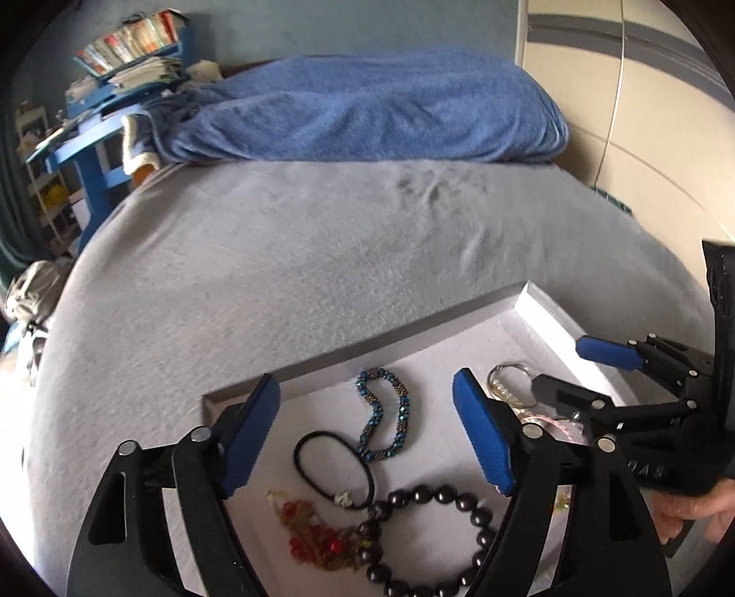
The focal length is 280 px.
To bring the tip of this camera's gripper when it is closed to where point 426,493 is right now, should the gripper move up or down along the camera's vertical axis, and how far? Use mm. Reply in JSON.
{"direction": "down", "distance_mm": 78}

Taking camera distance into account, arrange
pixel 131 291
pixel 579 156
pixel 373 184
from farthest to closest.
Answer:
1. pixel 579 156
2. pixel 373 184
3. pixel 131 291

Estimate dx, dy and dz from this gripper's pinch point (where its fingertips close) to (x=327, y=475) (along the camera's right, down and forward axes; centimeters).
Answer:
(-2.6, 7.5, 2.5)

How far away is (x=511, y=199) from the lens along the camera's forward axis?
0.492 meters

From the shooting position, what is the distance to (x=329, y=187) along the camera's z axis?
48.2 cm

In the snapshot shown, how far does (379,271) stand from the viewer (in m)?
0.309

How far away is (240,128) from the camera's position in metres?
0.585

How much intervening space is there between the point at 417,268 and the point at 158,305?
0.301 m

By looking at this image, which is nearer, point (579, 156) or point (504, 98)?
point (504, 98)

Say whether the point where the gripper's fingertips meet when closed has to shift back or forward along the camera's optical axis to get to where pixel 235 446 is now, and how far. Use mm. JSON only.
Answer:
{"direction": "back", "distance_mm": 60}

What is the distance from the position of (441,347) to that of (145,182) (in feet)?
2.353

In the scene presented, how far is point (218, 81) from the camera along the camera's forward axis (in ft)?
2.332

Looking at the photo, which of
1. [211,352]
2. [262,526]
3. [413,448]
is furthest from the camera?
[211,352]

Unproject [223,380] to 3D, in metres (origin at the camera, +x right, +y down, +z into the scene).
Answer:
(-0.118, 0.062, 0.204)

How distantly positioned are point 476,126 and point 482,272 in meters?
0.607

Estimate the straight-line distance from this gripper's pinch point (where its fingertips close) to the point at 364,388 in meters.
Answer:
0.073

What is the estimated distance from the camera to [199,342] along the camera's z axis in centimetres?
22.8

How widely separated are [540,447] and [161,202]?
24.88 inches

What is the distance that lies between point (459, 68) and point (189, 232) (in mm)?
959

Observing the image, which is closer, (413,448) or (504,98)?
(413,448)

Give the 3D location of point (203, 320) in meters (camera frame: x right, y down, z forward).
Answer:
(-0.163, 0.017, 0.247)

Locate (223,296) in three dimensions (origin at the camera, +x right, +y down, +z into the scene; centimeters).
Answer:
(-15.2, -0.8, 27.2)

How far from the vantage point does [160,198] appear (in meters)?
0.432

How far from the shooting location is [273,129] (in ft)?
2.008

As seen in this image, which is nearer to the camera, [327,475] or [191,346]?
[327,475]

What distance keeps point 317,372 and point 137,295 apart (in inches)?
10.46

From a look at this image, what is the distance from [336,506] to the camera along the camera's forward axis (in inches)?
5.55
